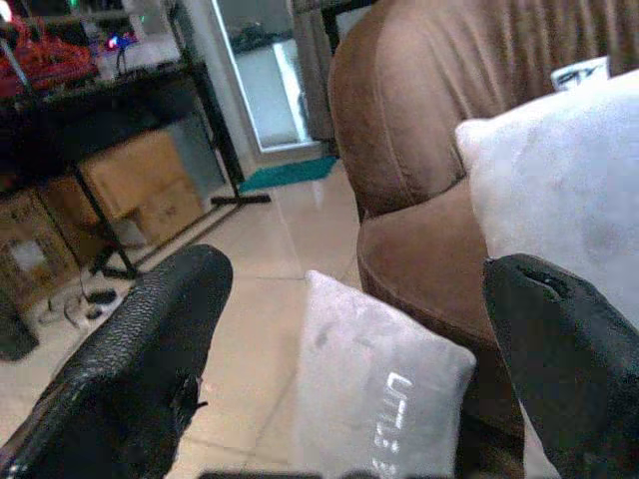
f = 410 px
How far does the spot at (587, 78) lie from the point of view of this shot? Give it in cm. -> 63.8
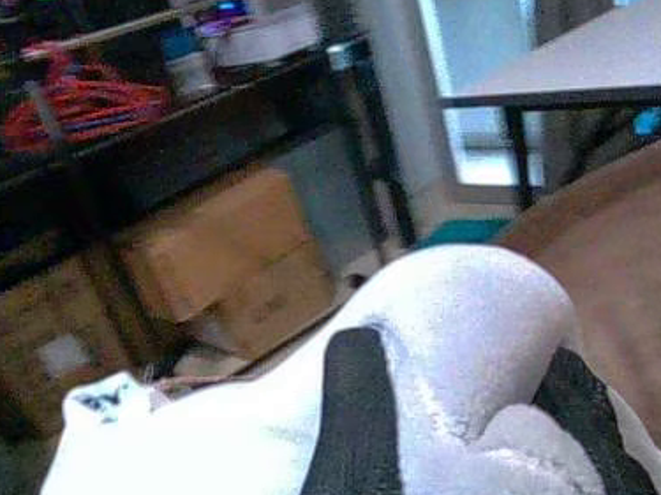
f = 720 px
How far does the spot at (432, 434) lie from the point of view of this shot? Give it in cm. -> 6.4
